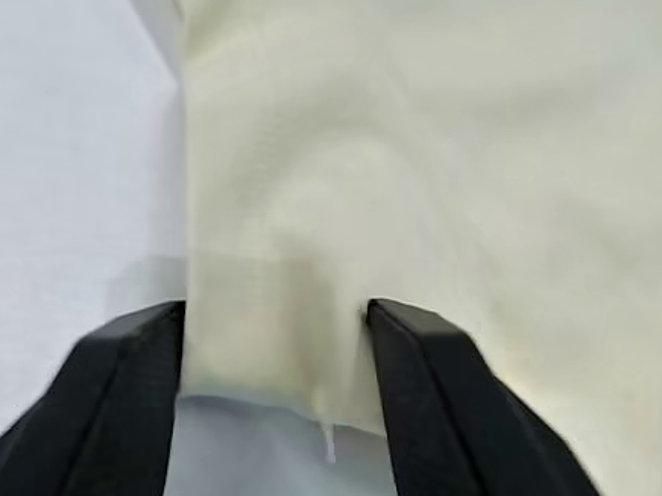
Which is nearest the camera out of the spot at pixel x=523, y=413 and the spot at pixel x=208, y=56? It looks like the spot at pixel x=523, y=413 is nearer.
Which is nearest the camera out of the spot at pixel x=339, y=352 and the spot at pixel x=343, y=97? It looks like the spot at pixel x=339, y=352 is nearer.
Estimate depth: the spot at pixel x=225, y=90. Maybe 0.108 m.
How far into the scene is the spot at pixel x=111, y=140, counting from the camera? Its depth is about 0.110 m.
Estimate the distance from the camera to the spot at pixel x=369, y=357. It's 0.095 m away.
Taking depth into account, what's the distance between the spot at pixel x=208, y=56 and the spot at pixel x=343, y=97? I get 0.032 m.
